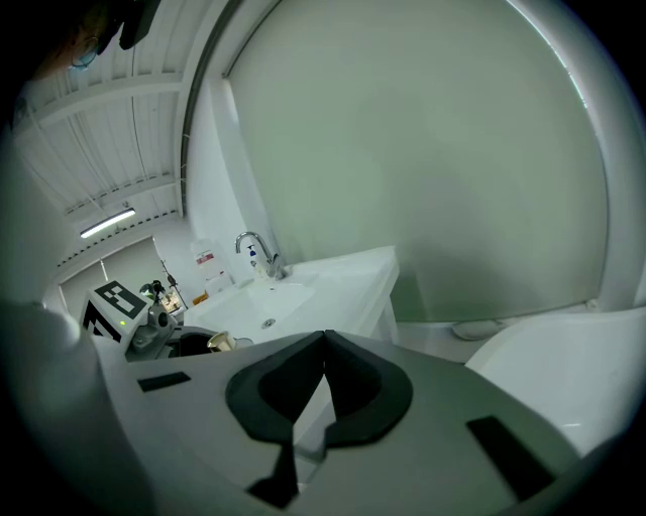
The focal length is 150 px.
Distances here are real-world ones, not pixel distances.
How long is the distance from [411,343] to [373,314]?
42.1 cm

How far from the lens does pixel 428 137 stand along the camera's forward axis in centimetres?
32.6

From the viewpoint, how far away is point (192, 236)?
325.2cm

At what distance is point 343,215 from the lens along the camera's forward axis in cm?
60.4

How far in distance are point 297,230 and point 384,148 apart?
56.1 centimetres

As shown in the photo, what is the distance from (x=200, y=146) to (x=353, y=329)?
6.093 feet

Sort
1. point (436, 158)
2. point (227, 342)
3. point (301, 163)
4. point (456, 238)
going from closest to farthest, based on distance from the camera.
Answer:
point (227, 342)
point (436, 158)
point (456, 238)
point (301, 163)

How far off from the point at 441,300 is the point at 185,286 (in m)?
4.717

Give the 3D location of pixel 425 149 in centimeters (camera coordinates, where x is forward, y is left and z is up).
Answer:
(34.7, -29.6, 31.4)

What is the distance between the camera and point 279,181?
766 millimetres

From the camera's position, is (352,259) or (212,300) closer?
(352,259)

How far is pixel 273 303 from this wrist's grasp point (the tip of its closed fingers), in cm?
63.3

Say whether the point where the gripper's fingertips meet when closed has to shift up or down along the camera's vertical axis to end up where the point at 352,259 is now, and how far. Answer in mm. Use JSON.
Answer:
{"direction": "up", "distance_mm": 42}

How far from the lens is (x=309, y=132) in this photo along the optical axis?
54.7 cm

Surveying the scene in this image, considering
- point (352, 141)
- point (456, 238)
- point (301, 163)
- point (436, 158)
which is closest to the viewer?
point (436, 158)

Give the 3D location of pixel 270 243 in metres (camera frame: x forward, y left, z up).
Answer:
(0.948, 0.351, 0.082)

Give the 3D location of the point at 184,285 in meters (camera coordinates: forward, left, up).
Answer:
(2.999, 3.517, -0.745)

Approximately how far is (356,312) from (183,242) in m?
4.685

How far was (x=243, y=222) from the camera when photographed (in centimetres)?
84.5

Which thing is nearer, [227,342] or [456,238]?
[227,342]

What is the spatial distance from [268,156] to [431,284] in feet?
3.277

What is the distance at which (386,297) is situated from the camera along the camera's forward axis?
303mm

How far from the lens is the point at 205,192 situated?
123.9 cm

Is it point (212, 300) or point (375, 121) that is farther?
point (212, 300)

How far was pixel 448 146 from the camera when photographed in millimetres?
304

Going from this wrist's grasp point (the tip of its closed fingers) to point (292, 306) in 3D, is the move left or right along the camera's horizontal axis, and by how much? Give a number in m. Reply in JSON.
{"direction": "left", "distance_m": 0.120}

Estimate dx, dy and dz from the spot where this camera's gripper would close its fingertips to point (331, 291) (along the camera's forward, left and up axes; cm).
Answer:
(31.8, -2.7, -4.8)
